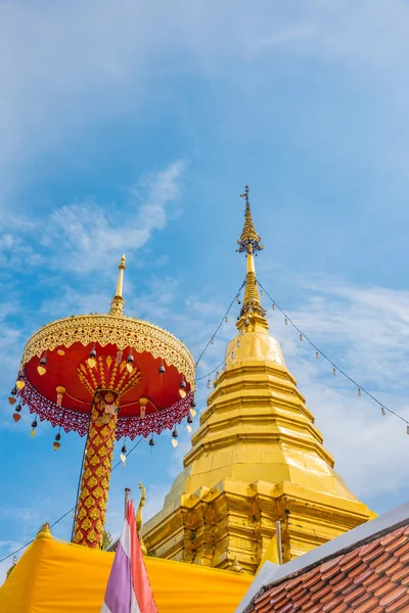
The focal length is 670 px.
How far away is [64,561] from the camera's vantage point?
5.23 meters

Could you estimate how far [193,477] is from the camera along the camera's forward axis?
1332cm

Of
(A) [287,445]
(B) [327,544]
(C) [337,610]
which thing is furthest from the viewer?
(A) [287,445]

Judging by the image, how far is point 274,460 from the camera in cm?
1321

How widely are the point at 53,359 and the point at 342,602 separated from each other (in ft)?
18.1

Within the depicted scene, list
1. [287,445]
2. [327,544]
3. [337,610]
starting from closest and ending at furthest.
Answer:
1. [337,610]
2. [327,544]
3. [287,445]

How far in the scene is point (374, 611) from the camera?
11.4ft

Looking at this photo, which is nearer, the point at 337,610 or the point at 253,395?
the point at 337,610

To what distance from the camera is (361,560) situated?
4.14m

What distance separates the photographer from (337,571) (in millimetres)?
4234

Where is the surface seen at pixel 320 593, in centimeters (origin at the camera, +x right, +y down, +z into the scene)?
(72, 177, 411)

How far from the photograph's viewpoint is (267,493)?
39.2 ft

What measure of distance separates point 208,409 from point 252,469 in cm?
323

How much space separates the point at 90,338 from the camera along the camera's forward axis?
26.0 feet

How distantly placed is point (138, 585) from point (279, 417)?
1018 centimetres

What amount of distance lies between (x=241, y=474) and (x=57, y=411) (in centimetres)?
472

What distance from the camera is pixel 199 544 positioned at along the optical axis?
39.3 ft

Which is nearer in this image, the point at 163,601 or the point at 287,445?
the point at 163,601

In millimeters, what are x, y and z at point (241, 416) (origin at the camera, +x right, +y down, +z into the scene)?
(825, 2430, 14711)

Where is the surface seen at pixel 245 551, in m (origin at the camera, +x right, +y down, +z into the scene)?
(0.72, 4.28, 11.62)

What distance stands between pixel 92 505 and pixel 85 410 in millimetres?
2126

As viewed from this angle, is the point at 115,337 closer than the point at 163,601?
No

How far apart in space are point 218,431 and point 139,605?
10.1 m
